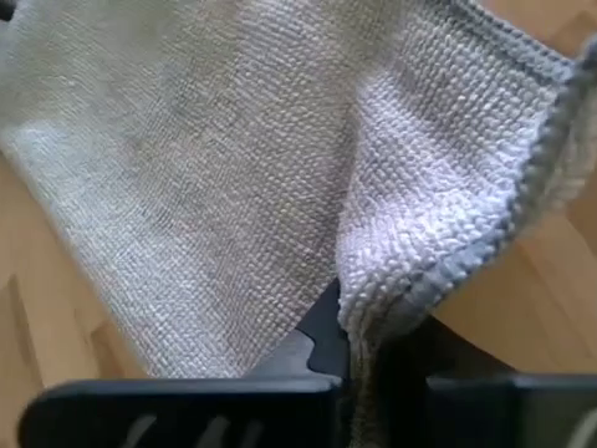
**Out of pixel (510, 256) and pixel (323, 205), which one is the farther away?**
pixel (323, 205)

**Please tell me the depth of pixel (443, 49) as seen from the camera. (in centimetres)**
10.0 centimeters

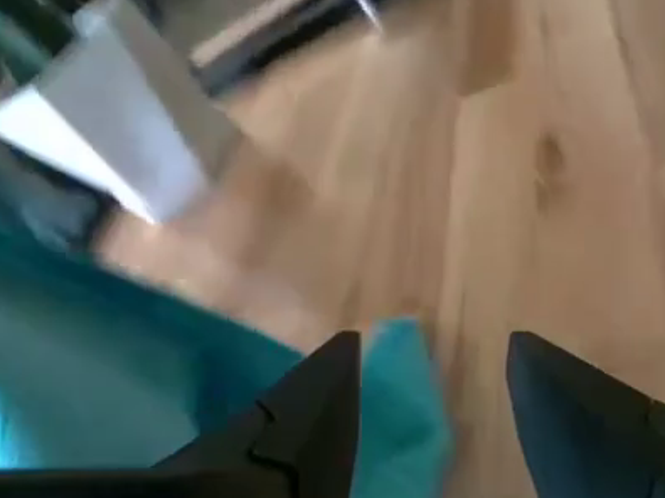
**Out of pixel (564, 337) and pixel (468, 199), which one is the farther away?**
pixel (468, 199)

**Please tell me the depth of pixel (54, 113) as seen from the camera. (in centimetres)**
40.9 centimeters

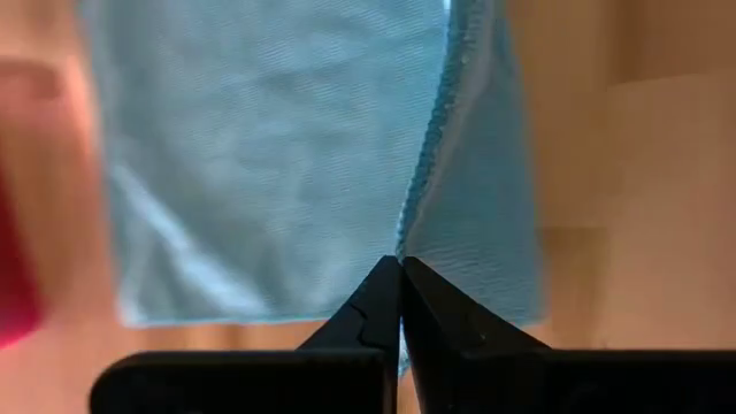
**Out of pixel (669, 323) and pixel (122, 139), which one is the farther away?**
pixel (122, 139)

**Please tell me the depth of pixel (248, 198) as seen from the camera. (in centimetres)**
22.8 centimeters

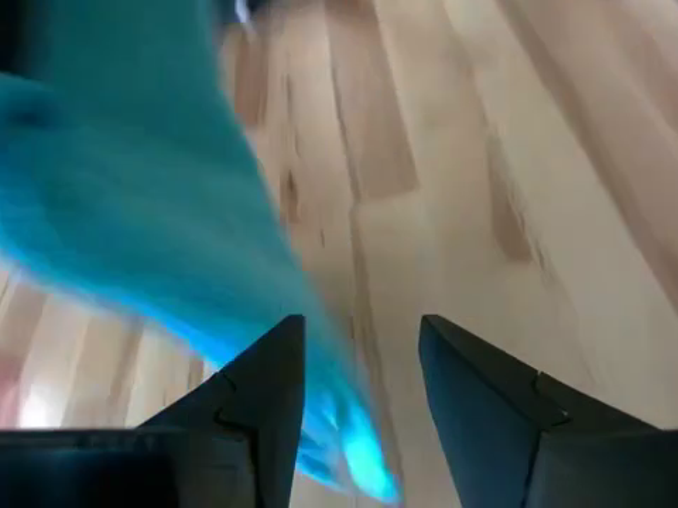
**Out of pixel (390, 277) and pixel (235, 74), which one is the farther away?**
pixel (235, 74)

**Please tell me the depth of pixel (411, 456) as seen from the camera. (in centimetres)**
18.8 centimeters

